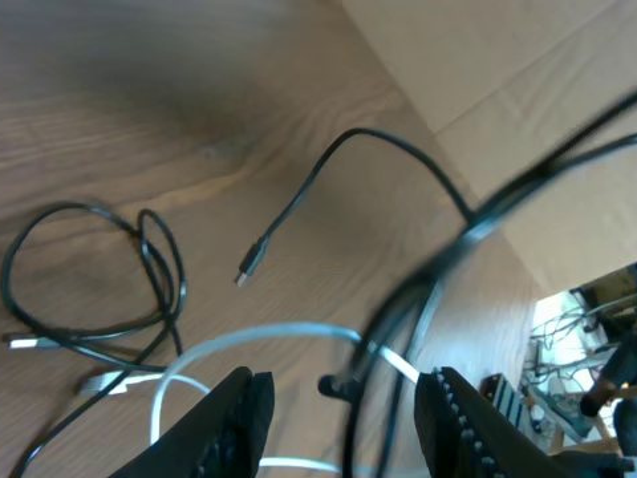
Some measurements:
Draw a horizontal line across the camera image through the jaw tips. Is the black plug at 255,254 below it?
No.
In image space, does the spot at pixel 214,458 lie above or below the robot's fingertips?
The spot at pixel 214,458 appears below the robot's fingertips in the shot.
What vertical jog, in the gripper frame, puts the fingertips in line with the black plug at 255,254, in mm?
In the end effector's frame, the vertical correction needed to align with the black plug at 255,254 is 123 millimeters down.
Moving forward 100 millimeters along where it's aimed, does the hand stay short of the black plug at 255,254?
Yes.
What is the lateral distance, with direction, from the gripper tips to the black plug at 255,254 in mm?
For the black plug at 255,254: 87 millimeters to the left.
